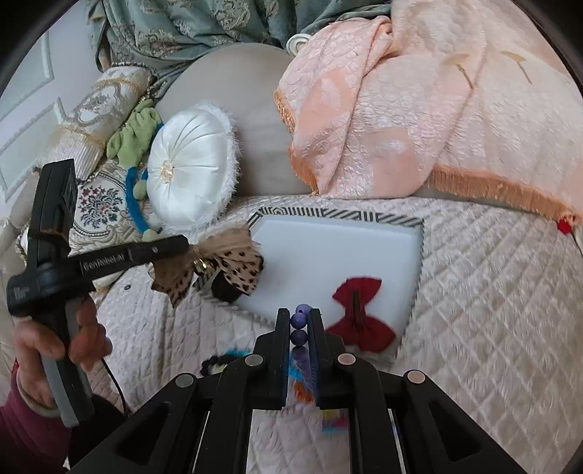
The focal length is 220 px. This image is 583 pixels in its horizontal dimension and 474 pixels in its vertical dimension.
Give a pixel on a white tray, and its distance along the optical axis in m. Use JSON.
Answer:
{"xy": [328, 248], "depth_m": 0.373}

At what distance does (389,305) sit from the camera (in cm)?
26.4

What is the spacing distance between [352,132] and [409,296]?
1.105 feet

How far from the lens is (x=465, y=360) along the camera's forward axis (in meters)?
0.178

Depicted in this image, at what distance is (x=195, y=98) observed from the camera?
536 millimetres

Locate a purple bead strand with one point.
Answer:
(300,326)

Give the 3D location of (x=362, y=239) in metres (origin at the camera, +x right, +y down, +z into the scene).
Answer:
(0.116, -0.033, 0.363)

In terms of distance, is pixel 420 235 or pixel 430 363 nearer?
pixel 430 363

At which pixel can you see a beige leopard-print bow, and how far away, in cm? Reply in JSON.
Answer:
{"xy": [214, 264], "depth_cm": 21.6}

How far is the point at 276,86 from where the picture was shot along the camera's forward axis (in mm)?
429

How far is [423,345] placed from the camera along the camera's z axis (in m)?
0.214

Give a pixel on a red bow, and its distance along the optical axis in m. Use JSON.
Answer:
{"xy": [361, 317], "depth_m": 0.246}

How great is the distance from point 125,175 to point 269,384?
0.905m

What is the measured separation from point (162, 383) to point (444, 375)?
0.385 meters

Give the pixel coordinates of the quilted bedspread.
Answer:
(492,292)

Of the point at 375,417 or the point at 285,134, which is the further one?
the point at 285,134

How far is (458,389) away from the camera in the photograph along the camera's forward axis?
0.159 m

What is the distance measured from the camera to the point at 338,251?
0.361m

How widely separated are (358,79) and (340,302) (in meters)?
0.417

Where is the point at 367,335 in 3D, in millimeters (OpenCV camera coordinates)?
(82, 86, 232)

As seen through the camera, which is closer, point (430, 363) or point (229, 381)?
point (229, 381)

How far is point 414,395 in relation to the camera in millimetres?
52
